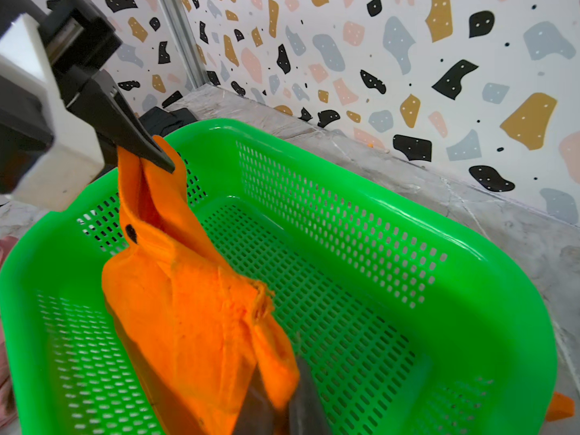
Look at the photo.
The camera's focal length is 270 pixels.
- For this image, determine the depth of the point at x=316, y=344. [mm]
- approximately 242 mm
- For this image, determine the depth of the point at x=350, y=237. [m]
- approximately 0.252 m
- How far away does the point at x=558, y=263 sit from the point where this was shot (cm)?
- approximately 26.3 cm
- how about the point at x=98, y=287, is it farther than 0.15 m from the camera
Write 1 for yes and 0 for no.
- 1
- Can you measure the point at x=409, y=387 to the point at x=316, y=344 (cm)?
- approximately 7.8 cm
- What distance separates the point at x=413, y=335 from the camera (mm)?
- approximately 237 mm
